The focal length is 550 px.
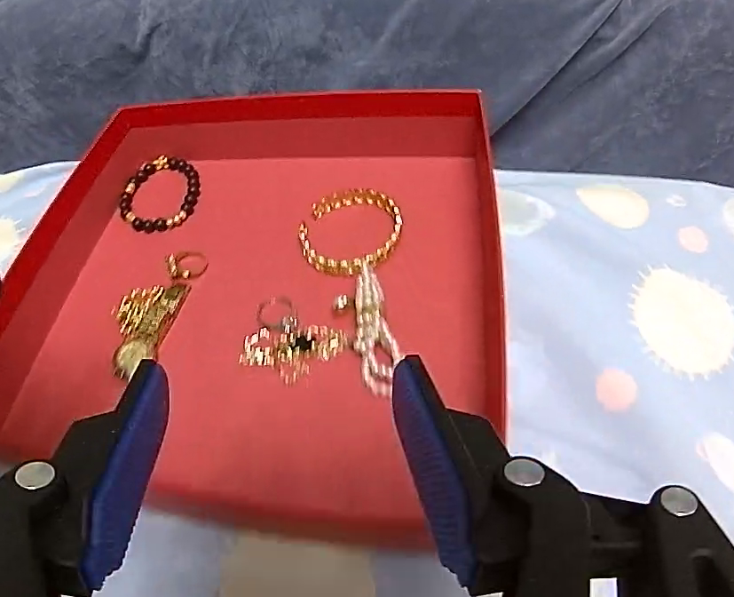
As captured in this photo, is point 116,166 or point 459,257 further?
point 116,166

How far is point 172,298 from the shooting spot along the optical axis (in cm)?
28.0

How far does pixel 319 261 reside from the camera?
11.23 inches

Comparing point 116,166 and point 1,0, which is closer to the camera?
point 116,166

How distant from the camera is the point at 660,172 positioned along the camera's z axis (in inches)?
26.93

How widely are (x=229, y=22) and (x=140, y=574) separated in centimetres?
68.3

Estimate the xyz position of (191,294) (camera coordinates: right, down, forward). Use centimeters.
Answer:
(-9.4, -0.1, 28.5)

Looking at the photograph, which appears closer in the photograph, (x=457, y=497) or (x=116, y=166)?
(x=457, y=497)

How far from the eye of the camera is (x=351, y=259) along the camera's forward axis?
0.290 metres

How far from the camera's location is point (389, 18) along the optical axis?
0.634 meters

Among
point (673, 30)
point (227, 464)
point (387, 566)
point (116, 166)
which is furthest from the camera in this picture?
point (673, 30)

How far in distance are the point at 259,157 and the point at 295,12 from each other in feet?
1.340

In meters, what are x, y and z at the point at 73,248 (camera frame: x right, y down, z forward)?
(-0.173, -0.027, 0.289)

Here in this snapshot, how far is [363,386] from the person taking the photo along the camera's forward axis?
0.806 feet

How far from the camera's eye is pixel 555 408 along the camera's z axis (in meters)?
0.231

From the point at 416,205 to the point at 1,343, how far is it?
0.789ft

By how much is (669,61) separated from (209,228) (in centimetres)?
64.4

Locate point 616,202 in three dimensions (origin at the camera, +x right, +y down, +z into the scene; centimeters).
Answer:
(15.5, -5.3, 30.9)

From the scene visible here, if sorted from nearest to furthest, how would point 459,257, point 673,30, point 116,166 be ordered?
point 459,257, point 116,166, point 673,30

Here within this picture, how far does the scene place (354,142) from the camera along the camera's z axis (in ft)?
1.090

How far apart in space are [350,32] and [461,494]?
26.85 inches

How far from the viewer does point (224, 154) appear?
348 millimetres

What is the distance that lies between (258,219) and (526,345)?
0.169 metres
